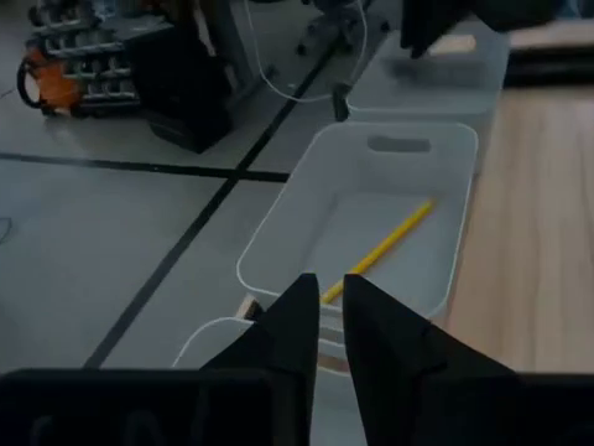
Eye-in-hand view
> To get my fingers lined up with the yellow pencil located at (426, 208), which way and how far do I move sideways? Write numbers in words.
Right ten centimetres
